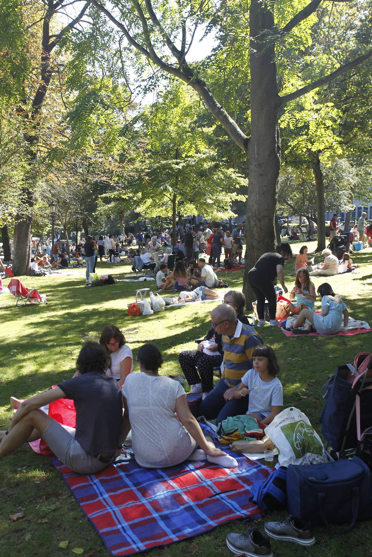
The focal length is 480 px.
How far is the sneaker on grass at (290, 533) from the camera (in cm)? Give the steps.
Edge pixels: (264, 524), (315, 537)
Physical size ≈ 34.7 cm
Size in pixels = √((315 − 264)² + (537 − 524)²) = 53 px
Depth = focal length × physical size / size in pixels = 480 × 34.7 / 53 = 314.3 cm
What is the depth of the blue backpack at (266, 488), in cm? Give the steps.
Edge pixels: (278, 467), (278, 510)
Physical size ≈ 31.5 cm
Size in pixels = 510 − 467 = 43 px
Depth = focal length × physical size / size in pixels = 480 × 31.5 / 43 = 351.6 cm
